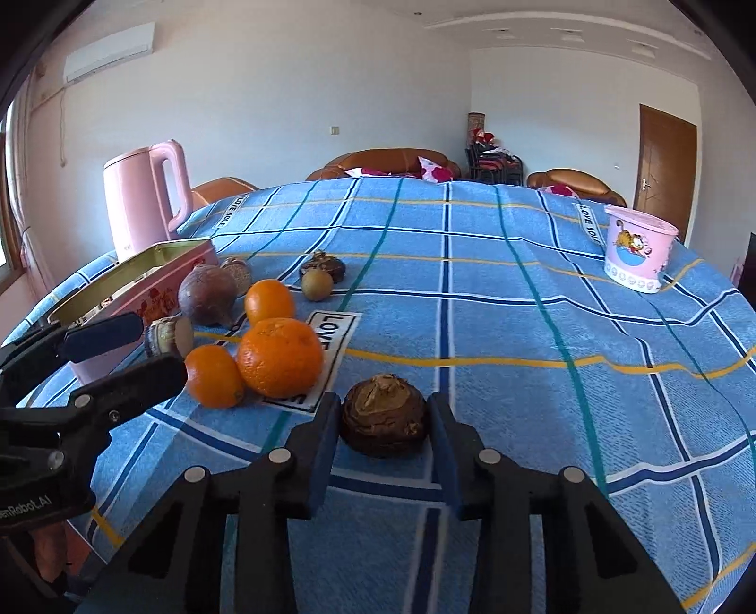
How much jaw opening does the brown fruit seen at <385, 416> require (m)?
0.032 m

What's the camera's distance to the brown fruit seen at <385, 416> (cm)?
10.3 cm

